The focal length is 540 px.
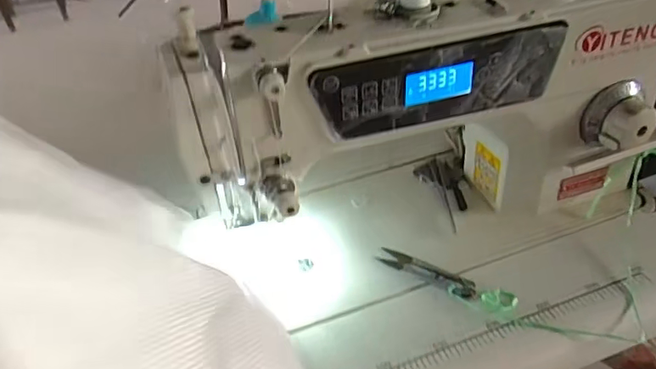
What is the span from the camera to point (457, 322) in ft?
1.430

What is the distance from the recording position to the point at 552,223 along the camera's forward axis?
19.57 inches

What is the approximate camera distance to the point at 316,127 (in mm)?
399

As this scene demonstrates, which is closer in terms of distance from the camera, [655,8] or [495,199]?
[655,8]

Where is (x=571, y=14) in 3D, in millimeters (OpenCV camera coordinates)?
(182, -126, 406)

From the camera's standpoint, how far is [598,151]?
1.527 feet

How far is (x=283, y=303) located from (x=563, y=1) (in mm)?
339

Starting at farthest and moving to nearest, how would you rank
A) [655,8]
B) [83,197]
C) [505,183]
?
[505,183], [655,8], [83,197]

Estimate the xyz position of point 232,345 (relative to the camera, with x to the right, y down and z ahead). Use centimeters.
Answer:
(-4.3, 7.2, 24.1)

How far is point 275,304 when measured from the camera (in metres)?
0.482

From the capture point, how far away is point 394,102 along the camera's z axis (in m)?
0.404

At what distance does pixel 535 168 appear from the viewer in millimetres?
493

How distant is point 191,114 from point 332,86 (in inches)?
3.85

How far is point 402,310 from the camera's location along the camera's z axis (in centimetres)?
45.7

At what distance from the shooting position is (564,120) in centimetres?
46.6

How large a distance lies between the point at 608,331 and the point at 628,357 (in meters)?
0.646

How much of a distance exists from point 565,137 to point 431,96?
14.7 cm

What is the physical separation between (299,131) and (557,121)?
0.230 m

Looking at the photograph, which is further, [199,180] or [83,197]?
[199,180]

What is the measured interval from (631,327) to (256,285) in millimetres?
312

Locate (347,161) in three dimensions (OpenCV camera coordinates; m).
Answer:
(0.023, -0.026, 0.620)

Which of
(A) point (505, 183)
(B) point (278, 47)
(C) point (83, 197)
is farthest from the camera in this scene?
(A) point (505, 183)

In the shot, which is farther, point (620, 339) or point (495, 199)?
point (495, 199)
